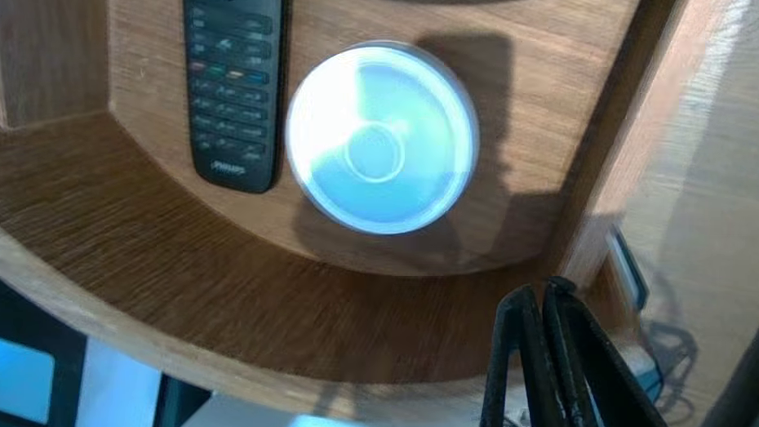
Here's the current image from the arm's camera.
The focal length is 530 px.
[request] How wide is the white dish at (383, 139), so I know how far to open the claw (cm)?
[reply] Around 8.1 cm, I'd say.
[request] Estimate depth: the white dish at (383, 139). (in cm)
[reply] Maybe 22.2 cm.
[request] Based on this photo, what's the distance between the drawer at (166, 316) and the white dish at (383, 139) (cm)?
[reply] My estimate is 12.5 cm.
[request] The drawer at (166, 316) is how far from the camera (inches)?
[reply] The camera is 9.2 in from the drawer at (166, 316).
